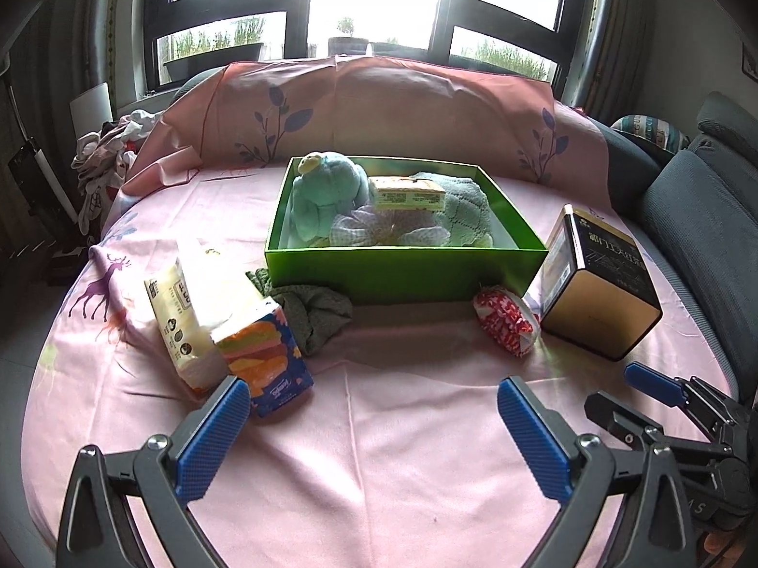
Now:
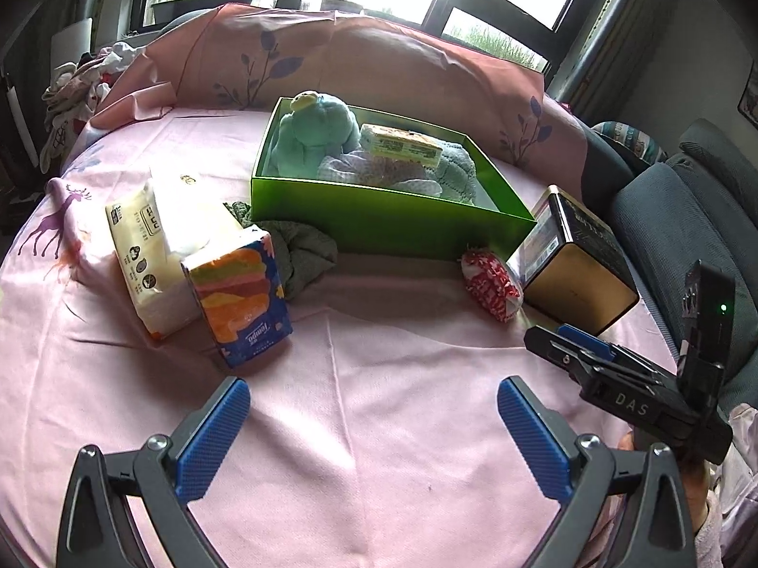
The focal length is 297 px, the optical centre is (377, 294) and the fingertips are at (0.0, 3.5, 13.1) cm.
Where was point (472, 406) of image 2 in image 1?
[482, 443]
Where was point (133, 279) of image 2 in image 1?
[172, 347]
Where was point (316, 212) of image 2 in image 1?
[329, 274]
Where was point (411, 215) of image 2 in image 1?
[420, 264]
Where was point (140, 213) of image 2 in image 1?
[174, 288]
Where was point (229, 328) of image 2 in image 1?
[255, 385]
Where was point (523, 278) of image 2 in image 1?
[542, 308]
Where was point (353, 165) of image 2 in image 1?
[363, 221]
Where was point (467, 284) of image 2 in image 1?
[482, 323]
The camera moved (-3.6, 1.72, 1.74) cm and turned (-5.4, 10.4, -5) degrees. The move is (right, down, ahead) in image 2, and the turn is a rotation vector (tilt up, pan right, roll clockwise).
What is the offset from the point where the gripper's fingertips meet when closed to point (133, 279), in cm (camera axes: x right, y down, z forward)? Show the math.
In image 1: (172, 347)
Lens distortion: too large to triangulate
Depth by eye ≈ 13.0 cm
Right of the camera ≈ -14.3 cm
Down from the camera ≈ -0.9 cm
From the fingertips = (right, down, depth) - fingertips = (-14.3, -0.9, 13.0) - (0.0, 3.5, 13.1) = (-14.3, -4.4, -0.1) cm
Between the fingers? no
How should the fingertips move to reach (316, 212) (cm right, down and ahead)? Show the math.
In image 1: (329, 274)
Lens distortion: small
Without the rotation = (329, 274) rotated by (5.4, -10.4, 5) degrees = (274, 237)
Parallax in x = 274 - 316 = -42 px
Pixels from centre = 274 - 377 = -103 px
Depth = (focal length * move right - pixels from centre * move ahead) / parallax = (297 * (-3.6) - (-103) * 1.74) / (-42) = (-1069.2 - (-179.22)) / (-42) = -889.98 / (-42) = 21.2 cm
Right of the camera ≈ -4.5 cm
Down from the camera ≈ -6.2 cm
From the fingertips = (right, down, depth) - fingertips = (-4.5, -6.2, 21.2) - (0.0, 3.5, 13.1) = (-4.5, -9.7, 8.1) cm
Between the fingers? no
